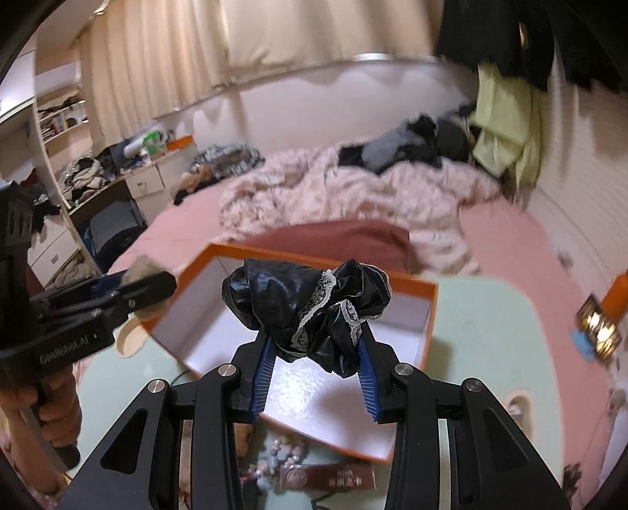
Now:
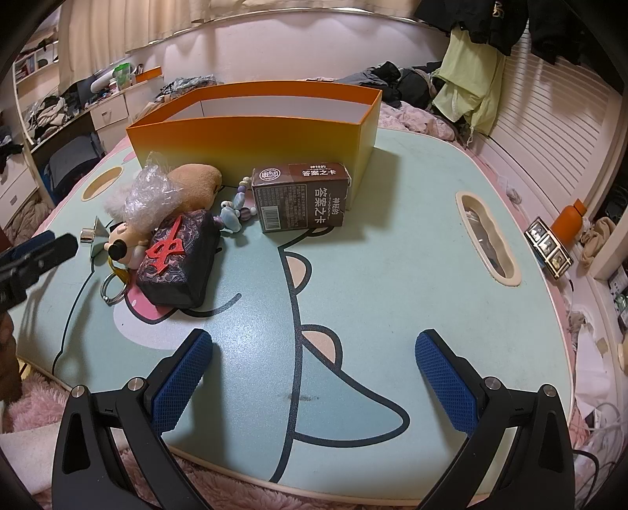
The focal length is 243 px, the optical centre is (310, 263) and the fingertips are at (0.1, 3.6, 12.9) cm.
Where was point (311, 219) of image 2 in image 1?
[341, 485]
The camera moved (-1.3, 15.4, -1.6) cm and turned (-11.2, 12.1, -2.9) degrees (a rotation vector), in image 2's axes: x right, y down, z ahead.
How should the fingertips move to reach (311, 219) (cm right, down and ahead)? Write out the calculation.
In image 1: (341, 485)
Lens distortion: too large to triangulate
Depth by eye: about 15.3 cm
Right of the camera = (x - centre x) * depth / focal length = (311 - 310) * 15.3 / 243 = 0.1 cm
Down from the camera = (y - centre y) * depth / focal length = (219 - 263) * 15.3 / 243 = -2.8 cm
From the fingertips = (right, down, depth) - fingertips = (0.1, -2.8, 15.3) - (0.1, 3.6, 12.9) = (0.0, -6.4, 2.4) cm
Between the fingers? no
